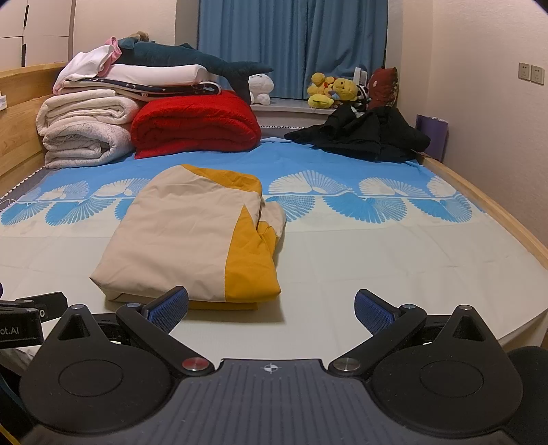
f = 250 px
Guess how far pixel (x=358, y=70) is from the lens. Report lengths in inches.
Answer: 65.8
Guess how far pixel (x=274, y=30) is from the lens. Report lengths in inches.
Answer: 65.8
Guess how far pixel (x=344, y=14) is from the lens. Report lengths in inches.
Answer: 62.1
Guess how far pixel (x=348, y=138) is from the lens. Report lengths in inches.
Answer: 44.1
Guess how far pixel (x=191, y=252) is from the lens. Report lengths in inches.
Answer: 14.6
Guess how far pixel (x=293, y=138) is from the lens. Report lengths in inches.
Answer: 48.6
